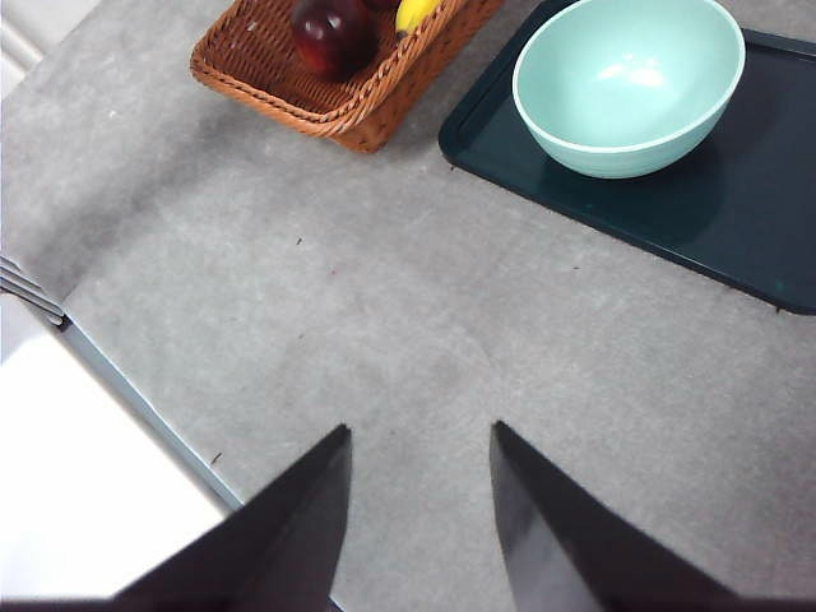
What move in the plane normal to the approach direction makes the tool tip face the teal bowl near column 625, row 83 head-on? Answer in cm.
13.4 cm right and 7.0 cm up
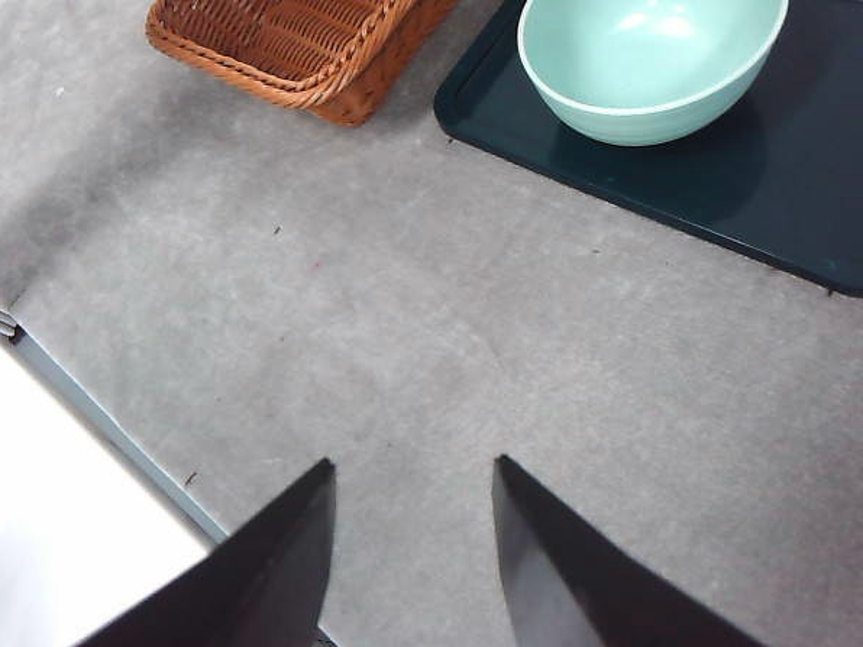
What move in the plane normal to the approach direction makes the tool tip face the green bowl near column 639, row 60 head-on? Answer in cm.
12.6 cm right and 7.6 cm up
